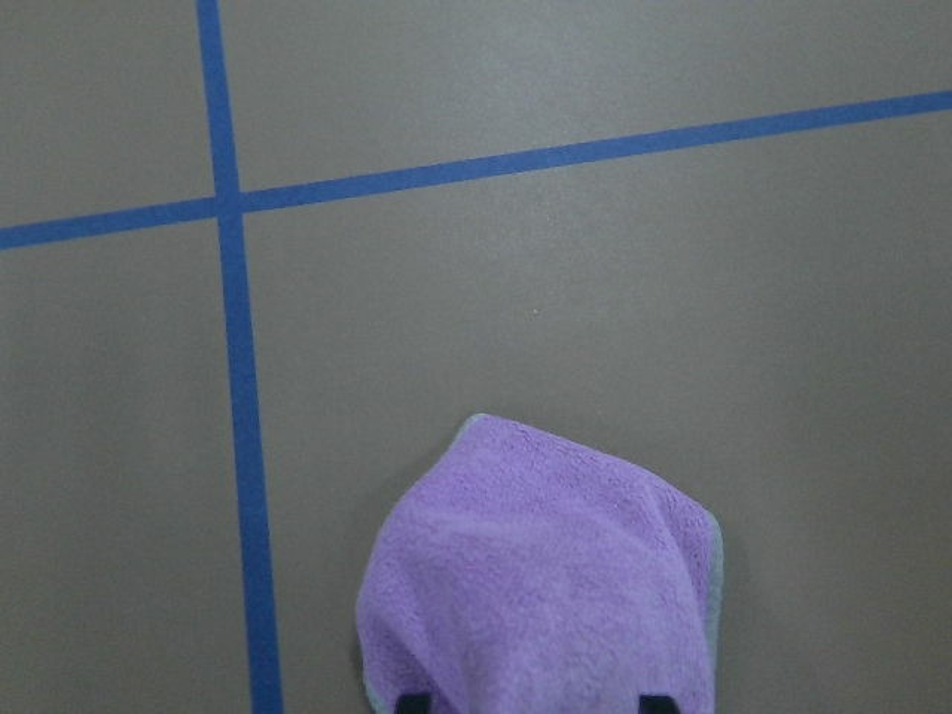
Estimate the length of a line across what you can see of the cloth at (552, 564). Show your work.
True span ≈ 11.8 cm
Edges: (368, 564), (722, 564)
Span in the image = 722 - 368 = 354 px
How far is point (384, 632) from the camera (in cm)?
21.2
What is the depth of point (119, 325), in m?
0.27
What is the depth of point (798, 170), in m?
0.30
